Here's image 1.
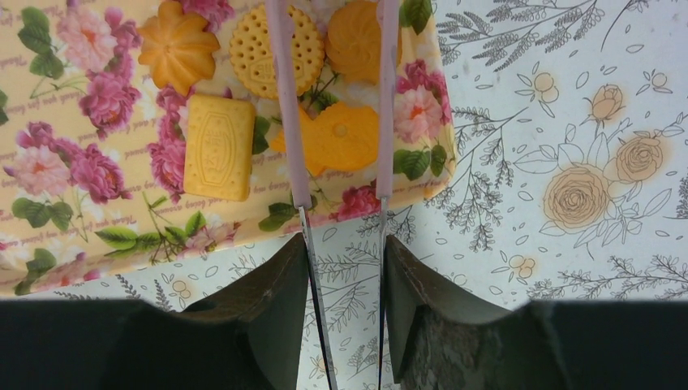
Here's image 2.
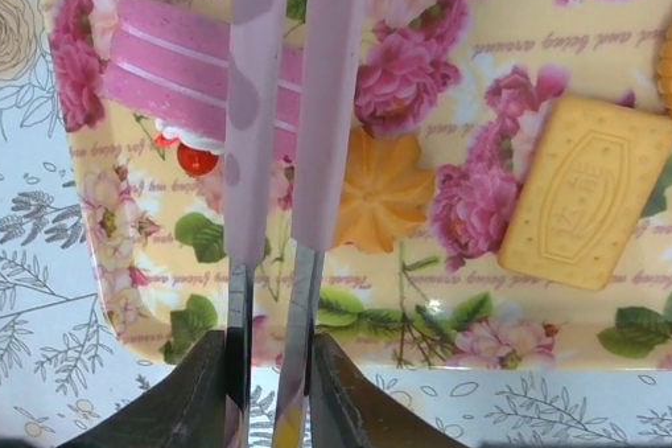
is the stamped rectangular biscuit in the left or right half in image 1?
left
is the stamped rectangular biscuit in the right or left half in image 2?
right
